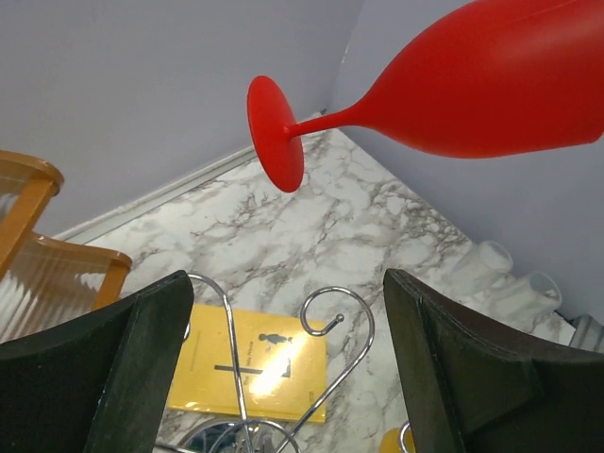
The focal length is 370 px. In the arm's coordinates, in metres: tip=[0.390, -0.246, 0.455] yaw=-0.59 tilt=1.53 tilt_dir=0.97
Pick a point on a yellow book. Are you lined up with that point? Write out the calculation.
Yellow book: pixel (281, 359)
Where the gripper would land if lowered vertically: (219, 440)
Gap right in the picture ≈ 0.078 m
Gap up in the picture ≈ 0.110 m
Picture right, in the arm's axes = (cos(yaw), sin(yaw)) = (cos(-0.59), sin(-0.59)) = (0.831, -0.556)
Picture up, in the arm's axes = (-sin(yaw), cos(yaw)) = (0.556, 0.831)
Move = gap right × picture right + gap up × picture up = 0.078 × (0.831, -0.556) + 0.110 × (0.556, 0.831) = (0.126, 0.048) m
New position = tip + move = (0.390, -0.246) + (0.126, 0.048) = (0.516, -0.198) m
Length of the move = √(0.126² + 0.048²) = 0.135 m
Lined up (within 0.02 m)? 0.135 ≥ 0.02, so no
